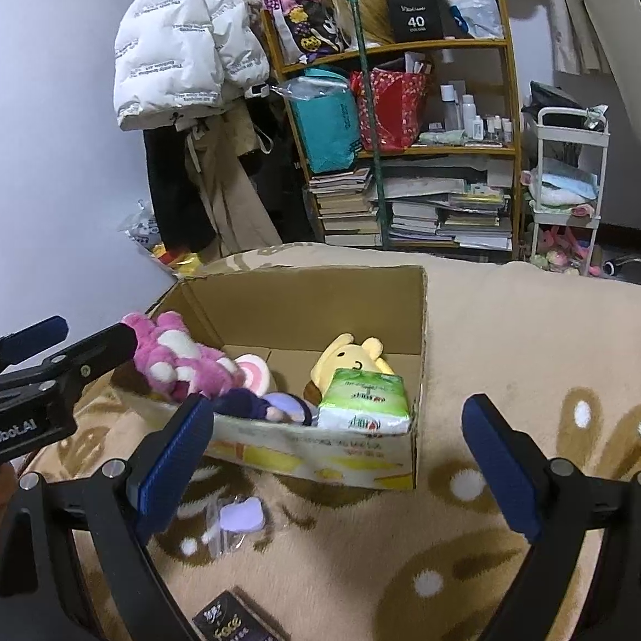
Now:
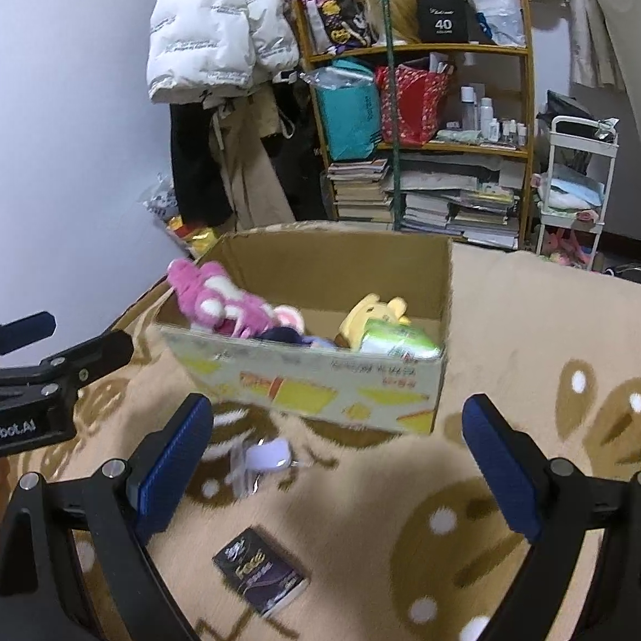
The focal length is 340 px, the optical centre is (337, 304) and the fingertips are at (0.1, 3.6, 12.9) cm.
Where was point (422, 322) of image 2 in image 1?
[402, 361]
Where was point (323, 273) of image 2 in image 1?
[291, 312]
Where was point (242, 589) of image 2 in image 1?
out of view
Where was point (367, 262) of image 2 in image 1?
[337, 299]
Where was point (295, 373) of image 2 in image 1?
[253, 441]
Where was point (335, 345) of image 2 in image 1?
[301, 401]
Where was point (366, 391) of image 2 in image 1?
[332, 458]
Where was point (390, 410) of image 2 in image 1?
[364, 473]
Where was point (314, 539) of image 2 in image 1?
[292, 602]
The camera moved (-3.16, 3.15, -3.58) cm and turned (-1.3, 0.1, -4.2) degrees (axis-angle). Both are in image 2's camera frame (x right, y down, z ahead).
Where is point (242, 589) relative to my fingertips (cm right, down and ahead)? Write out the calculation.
In image 1: out of view, so can't triangulate
Depth ≈ 17.2 cm
Right of the camera ≈ -6.9 cm
Down from the camera ≈ 20.5 cm
Offset = (right, down, depth) - fingertips = (-6.9, 20.5, 17.2) - (0.1, 3.6, 12.9) = (-7.0, 16.9, 4.3) cm
If I closed now, would that point be between the fingertips? no
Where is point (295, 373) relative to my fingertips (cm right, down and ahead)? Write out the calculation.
In image 1: (253, 441)
Lens distortion: too large to triangulate
Depth ≈ 24.9 cm
Right of the camera = (x - centre x) · depth / focal length = (295 - 337) · 24.9 / 340 = -3.1 cm
Down from the camera = (y - centre y) · depth / focal length = (373 - 304) · 24.9 / 340 = 5.1 cm
Offset = (right, down, depth) - fingertips = (-3.1, 5.1, 24.9) - (0.1, 3.6, 12.9) = (-3.2, 1.5, 12.0) cm
If I closed now, would that point be between the fingertips? no
